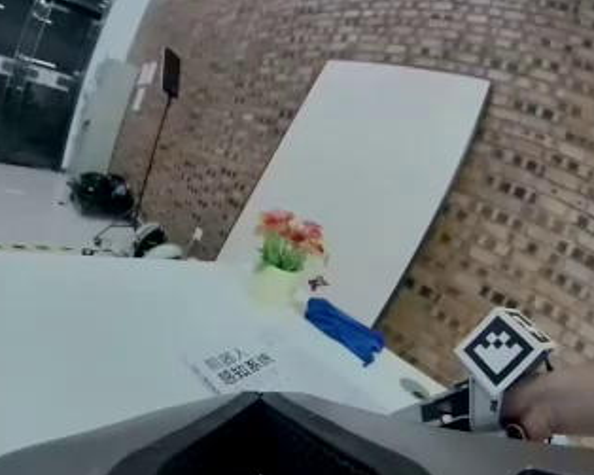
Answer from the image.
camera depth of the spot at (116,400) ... 21.6 cm
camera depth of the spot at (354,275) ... 114.1 cm
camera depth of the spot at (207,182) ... 216.2 cm
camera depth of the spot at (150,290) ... 43.1 cm
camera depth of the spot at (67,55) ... 307.8 cm
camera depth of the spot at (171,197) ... 244.9 cm
